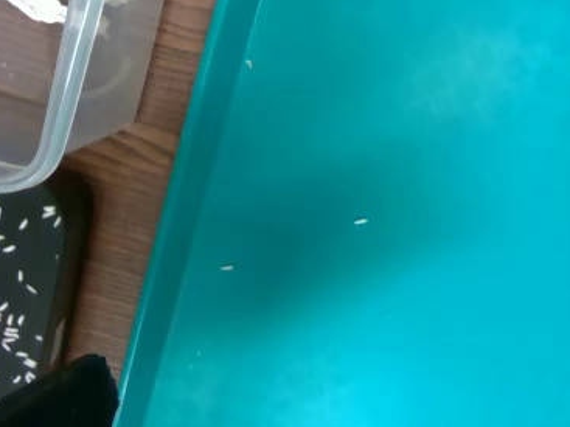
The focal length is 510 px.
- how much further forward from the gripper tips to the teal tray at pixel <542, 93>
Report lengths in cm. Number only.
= 18.1
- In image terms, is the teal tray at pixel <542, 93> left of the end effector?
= No.
